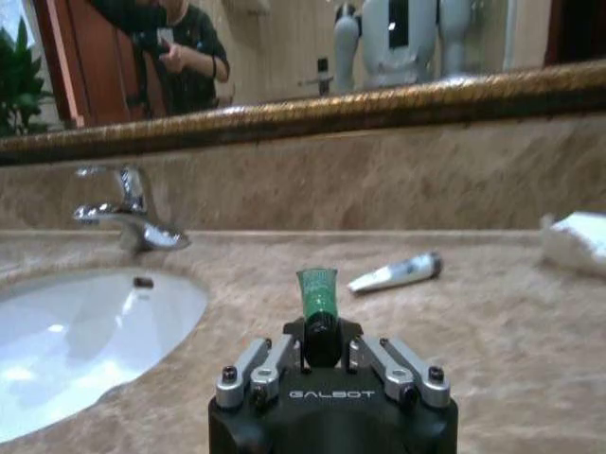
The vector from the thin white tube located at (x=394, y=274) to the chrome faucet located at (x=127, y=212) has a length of 0.444 m.
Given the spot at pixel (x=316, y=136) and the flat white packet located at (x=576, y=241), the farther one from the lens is the spot at pixel (x=316, y=136).
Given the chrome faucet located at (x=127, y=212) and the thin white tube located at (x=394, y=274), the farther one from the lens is the chrome faucet.
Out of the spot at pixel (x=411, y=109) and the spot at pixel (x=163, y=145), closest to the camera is the spot at pixel (x=411, y=109).
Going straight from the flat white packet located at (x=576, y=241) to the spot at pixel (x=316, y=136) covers 0.365 m.
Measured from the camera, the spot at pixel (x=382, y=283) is 0.362 m away.
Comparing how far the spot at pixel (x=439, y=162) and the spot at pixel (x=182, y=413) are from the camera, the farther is the spot at pixel (x=439, y=162).
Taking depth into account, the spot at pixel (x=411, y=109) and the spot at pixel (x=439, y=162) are 0.077 m apart.
